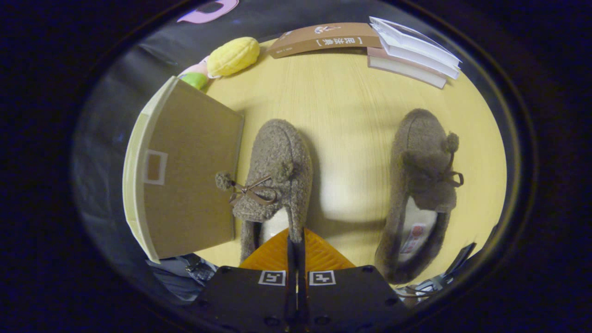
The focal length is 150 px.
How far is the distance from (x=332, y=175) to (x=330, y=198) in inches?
1.42

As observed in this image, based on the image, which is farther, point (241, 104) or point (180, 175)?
point (241, 104)

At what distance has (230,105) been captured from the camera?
0.293 meters

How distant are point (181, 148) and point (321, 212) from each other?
8.29 inches

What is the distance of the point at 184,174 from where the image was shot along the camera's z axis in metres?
0.154

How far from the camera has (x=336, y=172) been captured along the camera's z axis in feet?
0.666

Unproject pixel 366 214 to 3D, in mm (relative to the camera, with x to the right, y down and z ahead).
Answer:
(91, 65, 183)

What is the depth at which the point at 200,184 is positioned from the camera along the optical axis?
0.601 ft

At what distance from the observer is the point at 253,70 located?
300mm

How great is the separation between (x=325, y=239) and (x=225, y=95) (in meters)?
0.421

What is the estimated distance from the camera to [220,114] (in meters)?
0.211

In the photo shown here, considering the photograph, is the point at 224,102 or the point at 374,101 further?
the point at 224,102

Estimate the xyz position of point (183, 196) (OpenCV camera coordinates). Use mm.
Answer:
(-149, 36, 151)

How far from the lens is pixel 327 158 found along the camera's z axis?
8.23 inches

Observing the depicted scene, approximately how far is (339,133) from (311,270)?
198 mm

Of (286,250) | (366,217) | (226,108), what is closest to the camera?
(286,250)

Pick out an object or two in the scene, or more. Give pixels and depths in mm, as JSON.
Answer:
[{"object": "table", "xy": [342, 101], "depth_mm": 216}]

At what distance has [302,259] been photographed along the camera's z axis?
3.45 inches
